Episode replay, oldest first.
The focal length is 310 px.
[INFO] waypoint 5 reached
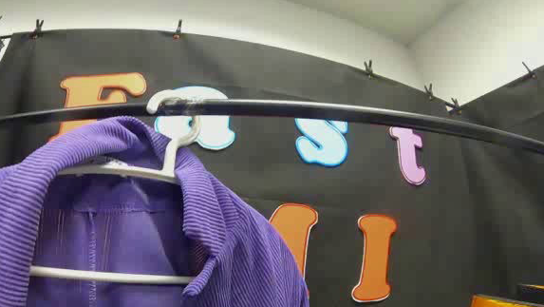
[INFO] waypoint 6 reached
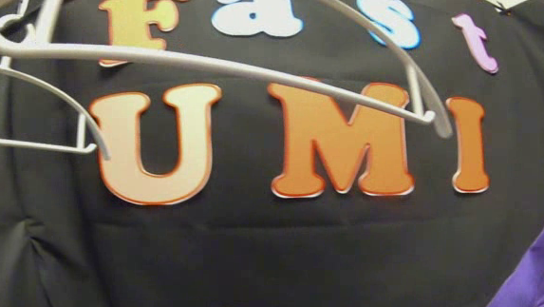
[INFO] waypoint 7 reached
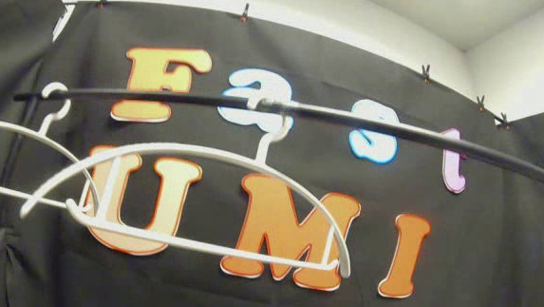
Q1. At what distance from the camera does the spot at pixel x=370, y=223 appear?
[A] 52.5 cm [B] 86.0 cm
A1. B

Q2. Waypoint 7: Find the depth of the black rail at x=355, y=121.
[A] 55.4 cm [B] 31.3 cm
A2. B

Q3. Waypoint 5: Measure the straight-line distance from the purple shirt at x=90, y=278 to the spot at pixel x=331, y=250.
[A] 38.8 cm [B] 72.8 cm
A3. B

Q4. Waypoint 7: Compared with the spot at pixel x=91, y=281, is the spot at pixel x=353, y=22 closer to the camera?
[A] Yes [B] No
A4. B

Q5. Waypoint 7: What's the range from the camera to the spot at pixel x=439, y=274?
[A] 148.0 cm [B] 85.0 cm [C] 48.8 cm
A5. B

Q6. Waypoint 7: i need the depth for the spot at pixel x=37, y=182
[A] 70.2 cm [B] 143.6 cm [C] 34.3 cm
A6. A

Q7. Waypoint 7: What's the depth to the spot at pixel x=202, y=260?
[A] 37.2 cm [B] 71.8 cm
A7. B

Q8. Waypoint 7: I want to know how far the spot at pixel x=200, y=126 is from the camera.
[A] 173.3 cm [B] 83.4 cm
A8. B

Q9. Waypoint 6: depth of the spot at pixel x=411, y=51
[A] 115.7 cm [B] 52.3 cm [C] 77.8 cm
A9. C

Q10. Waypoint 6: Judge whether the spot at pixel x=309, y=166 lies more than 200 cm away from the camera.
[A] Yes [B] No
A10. B

